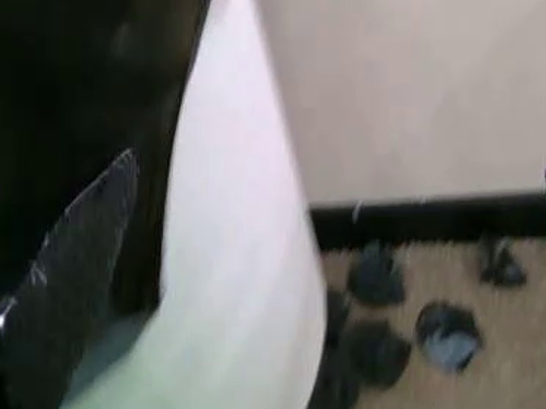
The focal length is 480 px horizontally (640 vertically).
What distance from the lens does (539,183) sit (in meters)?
0.53

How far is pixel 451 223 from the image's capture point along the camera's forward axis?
1.867 ft

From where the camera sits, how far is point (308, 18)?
45.4 centimetres

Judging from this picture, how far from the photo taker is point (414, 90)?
0.48 metres

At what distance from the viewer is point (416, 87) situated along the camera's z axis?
1.582 feet

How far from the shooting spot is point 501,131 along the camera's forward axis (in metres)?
0.50

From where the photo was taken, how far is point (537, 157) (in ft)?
1.69

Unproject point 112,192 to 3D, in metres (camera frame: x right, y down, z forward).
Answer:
(-0.035, -0.002, 0.104)

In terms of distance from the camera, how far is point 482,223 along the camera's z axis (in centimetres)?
56.5

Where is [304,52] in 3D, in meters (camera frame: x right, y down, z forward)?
(0.030, -0.115, 0.472)

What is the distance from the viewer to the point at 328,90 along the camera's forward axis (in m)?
0.49
